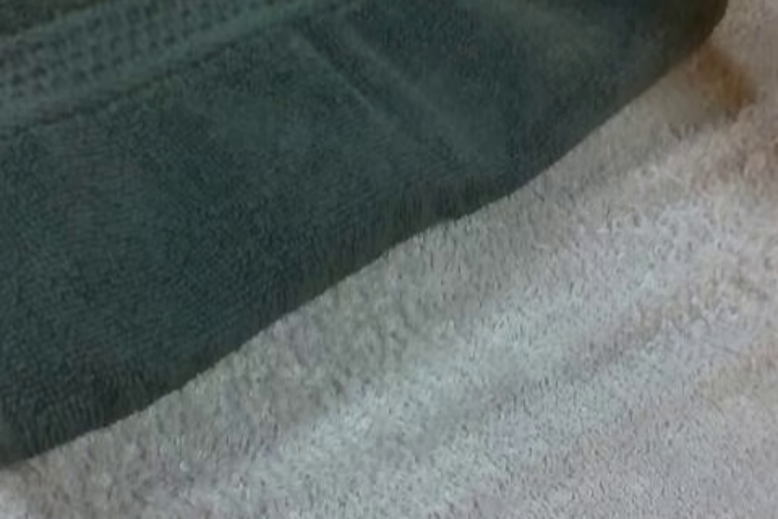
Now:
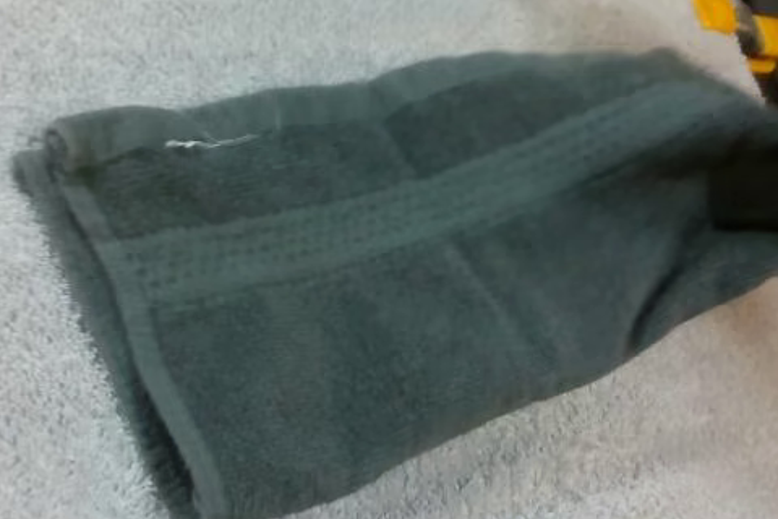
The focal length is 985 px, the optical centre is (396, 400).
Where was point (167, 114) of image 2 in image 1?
out of view
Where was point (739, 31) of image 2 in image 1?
out of view
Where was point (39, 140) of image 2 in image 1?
out of view
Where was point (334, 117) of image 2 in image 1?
out of view
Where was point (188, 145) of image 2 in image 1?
out of view
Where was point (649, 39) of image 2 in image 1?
out of view
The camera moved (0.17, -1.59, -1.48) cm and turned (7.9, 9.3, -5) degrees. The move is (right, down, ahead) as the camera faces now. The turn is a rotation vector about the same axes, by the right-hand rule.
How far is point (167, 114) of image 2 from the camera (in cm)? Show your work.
Same point in image 1: out of view, so can't triangulate
Depth by eye ≈ 32.1 cm
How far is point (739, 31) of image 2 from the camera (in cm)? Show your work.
Same point in image 1: out of view, so can't triangulate
Depth by eye ≈ 58.3 cm
